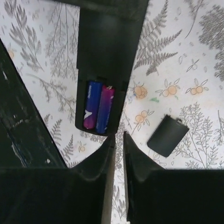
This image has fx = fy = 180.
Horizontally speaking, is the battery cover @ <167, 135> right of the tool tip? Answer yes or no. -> Yes
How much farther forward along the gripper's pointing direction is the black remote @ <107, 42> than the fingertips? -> 0.9 in
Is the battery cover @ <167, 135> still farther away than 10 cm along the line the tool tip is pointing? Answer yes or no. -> No
